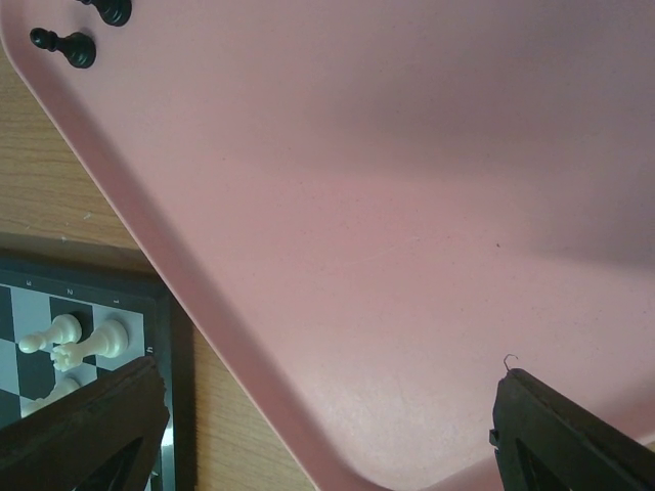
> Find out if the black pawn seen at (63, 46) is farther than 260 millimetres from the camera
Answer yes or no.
no
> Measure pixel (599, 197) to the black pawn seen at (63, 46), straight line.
around 223 millimetres
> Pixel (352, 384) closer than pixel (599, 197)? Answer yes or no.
no
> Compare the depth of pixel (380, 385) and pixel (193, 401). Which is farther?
pixel (193, 401)
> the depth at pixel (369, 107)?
around 143 millimetres
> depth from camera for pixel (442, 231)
around 140 millimetres
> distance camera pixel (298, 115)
around 154 millimetres
